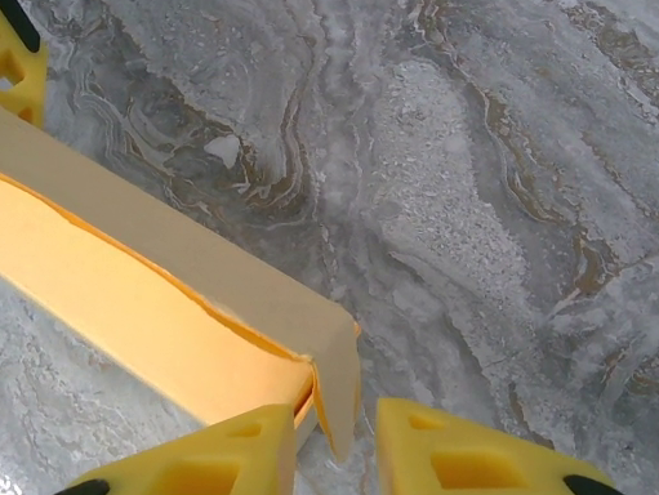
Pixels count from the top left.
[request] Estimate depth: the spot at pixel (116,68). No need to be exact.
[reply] 12 in
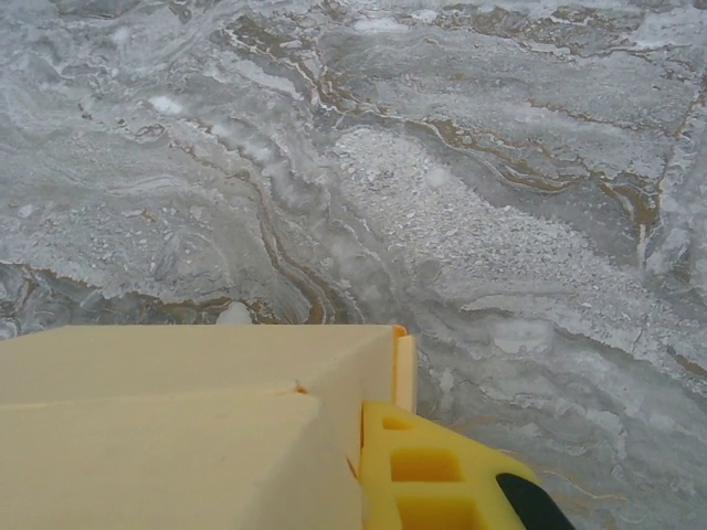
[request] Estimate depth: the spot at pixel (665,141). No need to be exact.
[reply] 8 in
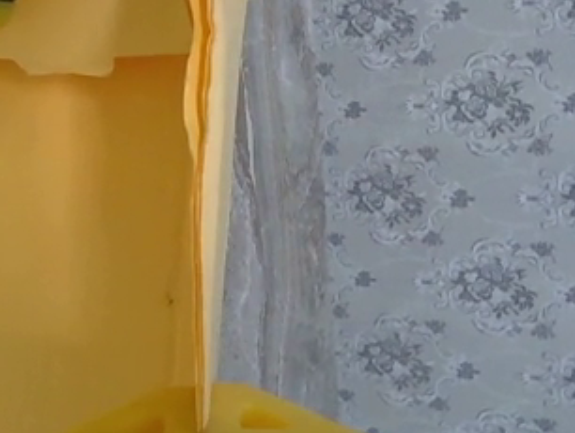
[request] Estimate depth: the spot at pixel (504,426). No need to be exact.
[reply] 20 in
